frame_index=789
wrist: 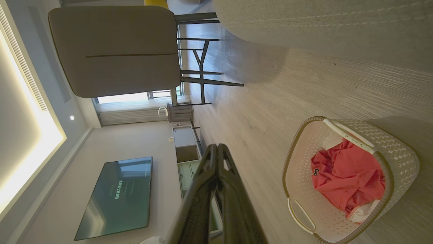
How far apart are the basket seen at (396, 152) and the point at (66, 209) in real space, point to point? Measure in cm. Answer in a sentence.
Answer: The Euclidean distance from the basket seen at (396, 152) to the point at (66, 209) measures 285.0 centimetres.
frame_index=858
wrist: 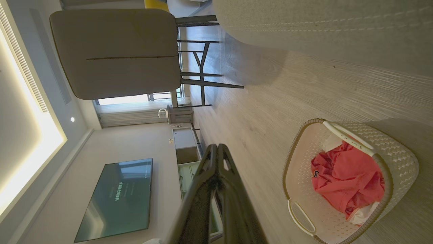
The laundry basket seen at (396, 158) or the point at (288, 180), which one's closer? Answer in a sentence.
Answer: Looking at the point at (288, 180) and the laundry basket seen at (396, 158), the camera sits closer to the laundry basket seen at (396, 158).
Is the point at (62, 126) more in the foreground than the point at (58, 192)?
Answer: No
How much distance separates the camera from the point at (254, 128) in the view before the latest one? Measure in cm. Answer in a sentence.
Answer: In camera coordinates, the point at (254, 128) in the view before the latest one has a depth of 99.9 centimetres.
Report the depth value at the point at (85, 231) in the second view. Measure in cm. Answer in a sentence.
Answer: The point at (85, 231) in the second view is at a depth of 159.7 centimetres.
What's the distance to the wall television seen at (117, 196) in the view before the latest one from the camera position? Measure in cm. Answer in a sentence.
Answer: The wall television seen at (117, 196) in the view before the latest one appears at a camera distance of 191.6 centimetres.
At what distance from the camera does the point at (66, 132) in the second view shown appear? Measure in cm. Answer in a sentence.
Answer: The distance from the camera to the point at (66, 132) in the second view shown comes out to 280.6 centimetres.
